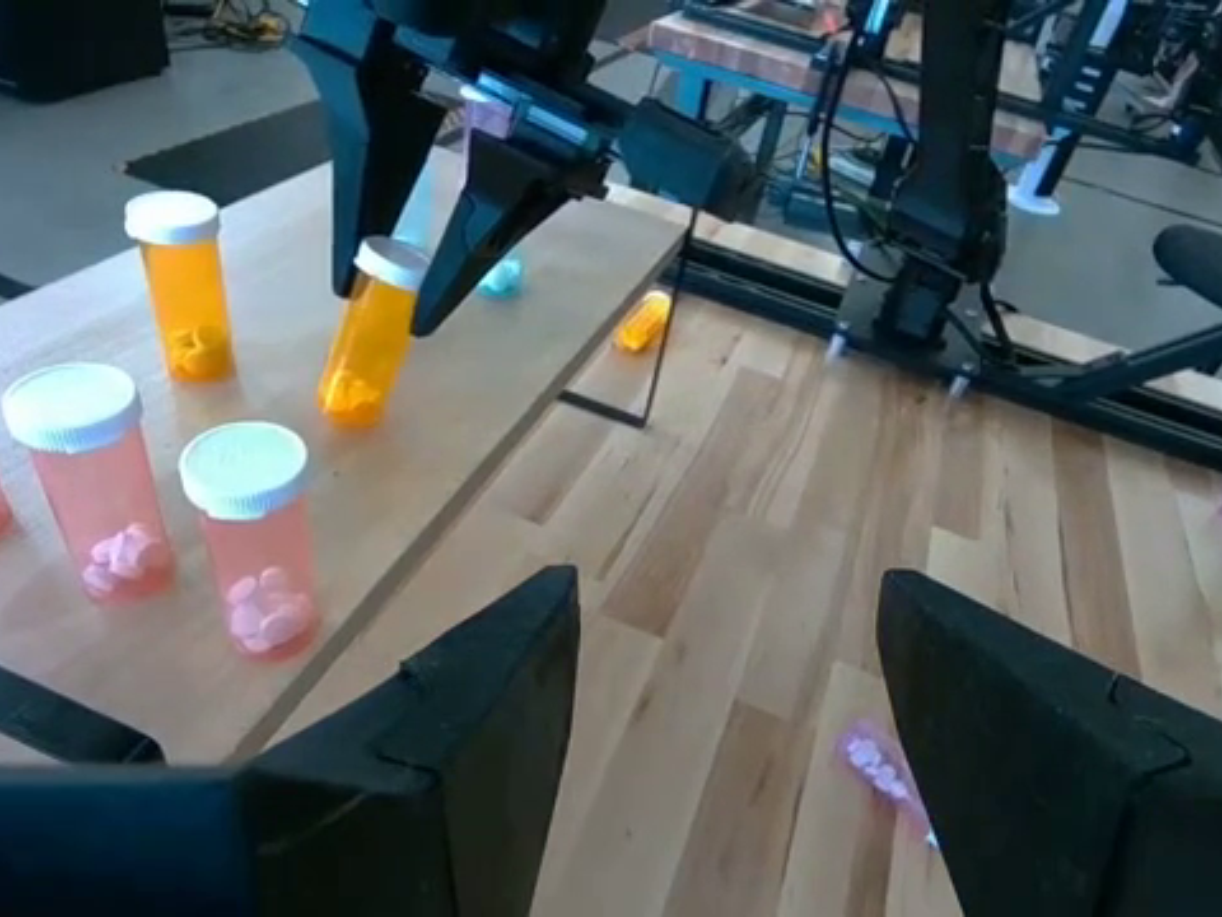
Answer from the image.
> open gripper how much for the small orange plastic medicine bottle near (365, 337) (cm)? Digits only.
2.3
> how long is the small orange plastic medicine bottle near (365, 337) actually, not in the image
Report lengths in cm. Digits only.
6.9
